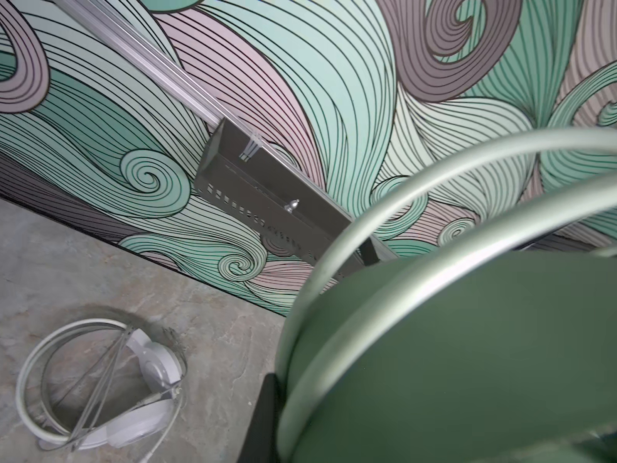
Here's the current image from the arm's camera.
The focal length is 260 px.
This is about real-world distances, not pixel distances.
point-to-point distance point column 300, row 428–point column 18, row 258: 62 centimetres
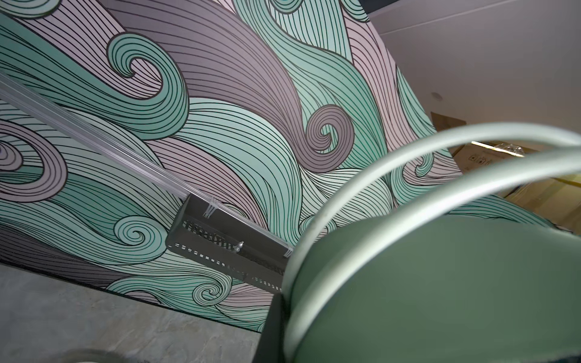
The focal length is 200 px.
point-to-point distance point column 123, row 87–point column 424, row 181: 86 centimetres
